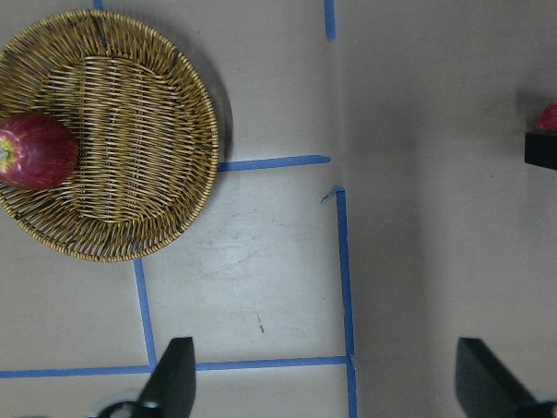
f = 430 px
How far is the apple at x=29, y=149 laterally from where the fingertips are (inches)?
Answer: 10.0 in left
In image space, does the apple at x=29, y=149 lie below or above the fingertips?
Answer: above
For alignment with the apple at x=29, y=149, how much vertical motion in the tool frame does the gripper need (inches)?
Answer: 1.7 in up
